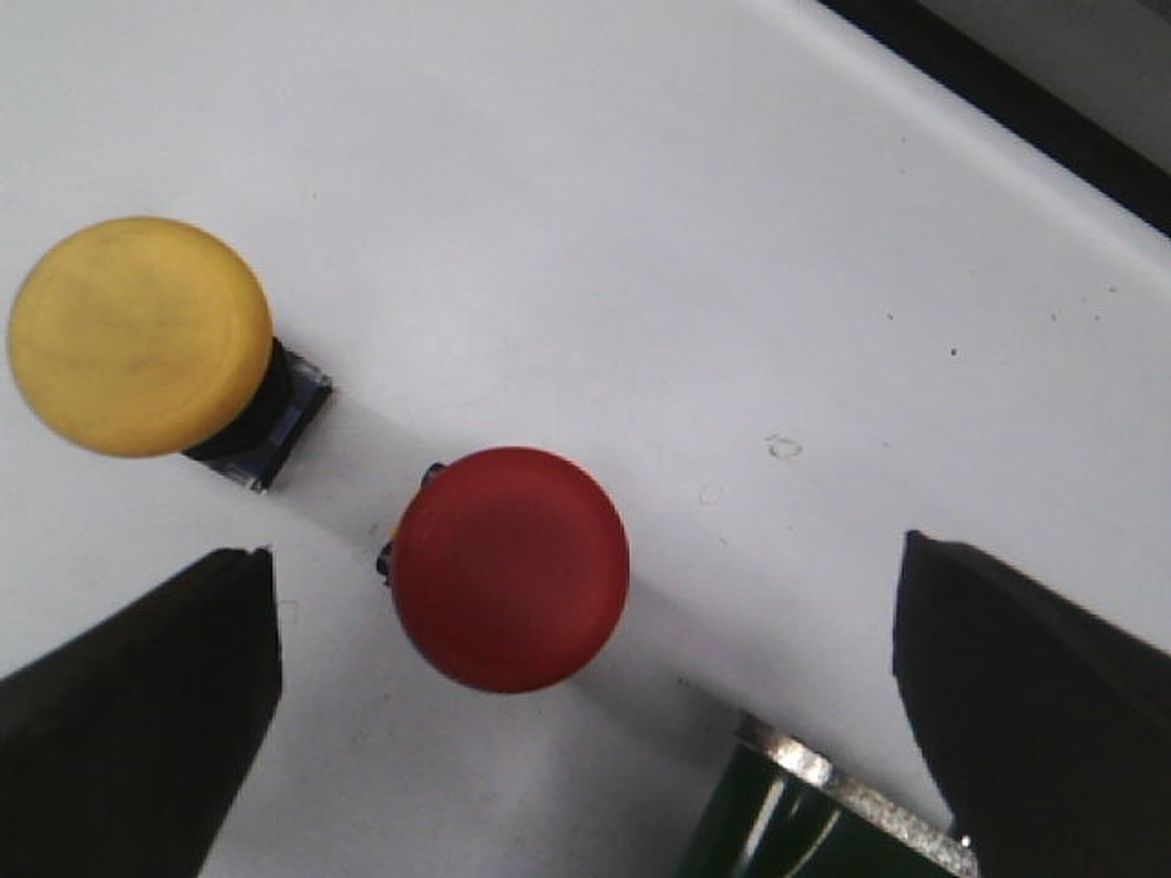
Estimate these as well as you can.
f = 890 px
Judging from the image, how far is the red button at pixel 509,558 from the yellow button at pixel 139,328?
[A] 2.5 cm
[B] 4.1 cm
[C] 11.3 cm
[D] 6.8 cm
[D] 6.8 cm
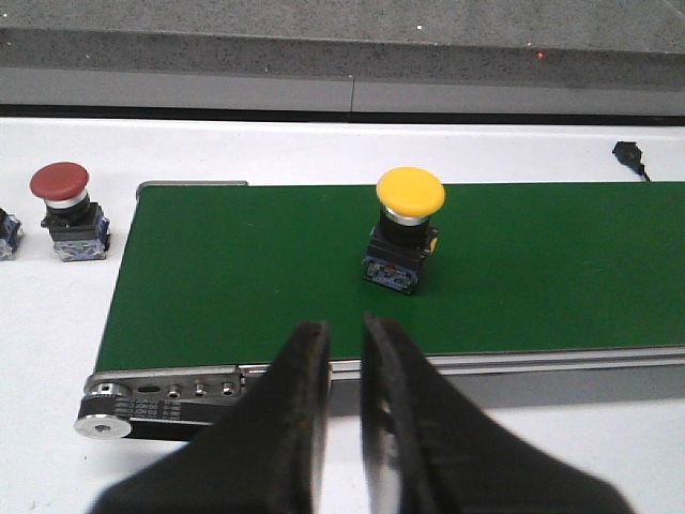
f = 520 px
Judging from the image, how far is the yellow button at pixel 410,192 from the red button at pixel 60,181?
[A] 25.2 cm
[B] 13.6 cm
[A] 25.2 cm
